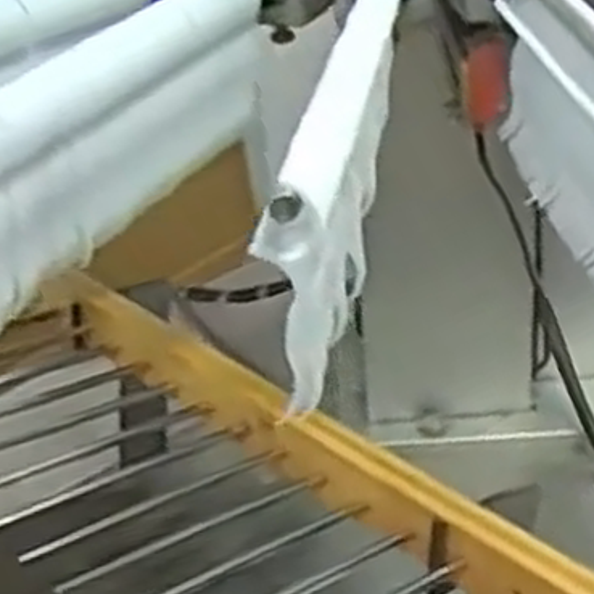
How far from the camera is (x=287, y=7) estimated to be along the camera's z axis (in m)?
0.52

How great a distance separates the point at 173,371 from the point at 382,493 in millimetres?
161

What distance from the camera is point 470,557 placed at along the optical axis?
0.46 meters

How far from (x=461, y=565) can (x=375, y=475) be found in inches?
2.45

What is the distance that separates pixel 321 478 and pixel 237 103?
165 millimetres

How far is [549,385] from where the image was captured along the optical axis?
29.94 inches

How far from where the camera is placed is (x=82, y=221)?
0.42 meters

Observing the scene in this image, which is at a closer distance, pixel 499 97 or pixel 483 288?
pixel 499 97

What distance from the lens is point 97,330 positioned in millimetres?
661

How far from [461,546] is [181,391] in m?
0.19

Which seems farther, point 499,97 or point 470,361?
point 470,361

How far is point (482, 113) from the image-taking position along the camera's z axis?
53.2 cm

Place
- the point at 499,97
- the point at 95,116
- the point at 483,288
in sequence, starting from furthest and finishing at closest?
the point at 483,288, the point at 499,97, the point at 95,116

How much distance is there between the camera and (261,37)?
517mm

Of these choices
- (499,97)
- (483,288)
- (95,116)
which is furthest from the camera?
(483,288)

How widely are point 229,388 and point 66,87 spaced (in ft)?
0.74

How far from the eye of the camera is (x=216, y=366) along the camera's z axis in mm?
604

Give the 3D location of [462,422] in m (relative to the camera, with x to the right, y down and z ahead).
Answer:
(0.103, 0.078, 0.729)

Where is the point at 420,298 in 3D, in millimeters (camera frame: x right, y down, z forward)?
(82, 1, 786)

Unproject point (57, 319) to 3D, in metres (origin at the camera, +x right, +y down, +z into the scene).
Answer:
(-0.136, 0.013, 0.680)

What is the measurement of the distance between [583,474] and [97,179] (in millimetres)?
407

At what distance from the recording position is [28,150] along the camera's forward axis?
0.38 meters
